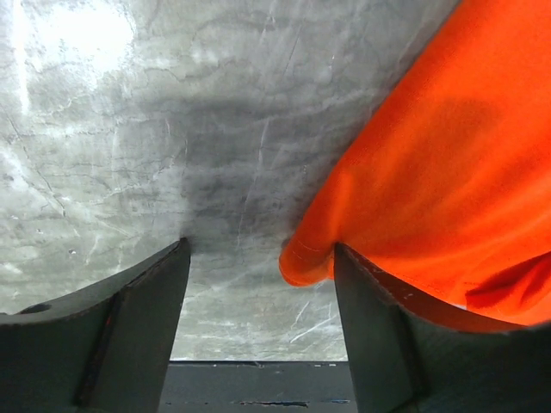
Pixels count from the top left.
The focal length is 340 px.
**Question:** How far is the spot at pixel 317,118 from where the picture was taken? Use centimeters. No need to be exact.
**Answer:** 11

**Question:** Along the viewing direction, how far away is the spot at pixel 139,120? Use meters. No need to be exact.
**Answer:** 0.11

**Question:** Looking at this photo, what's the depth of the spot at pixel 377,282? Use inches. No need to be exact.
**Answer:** 4

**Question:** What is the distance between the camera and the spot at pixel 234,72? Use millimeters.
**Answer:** 99

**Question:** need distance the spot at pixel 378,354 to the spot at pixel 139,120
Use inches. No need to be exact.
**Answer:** 4

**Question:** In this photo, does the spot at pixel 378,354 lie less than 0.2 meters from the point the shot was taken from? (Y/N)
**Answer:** Y

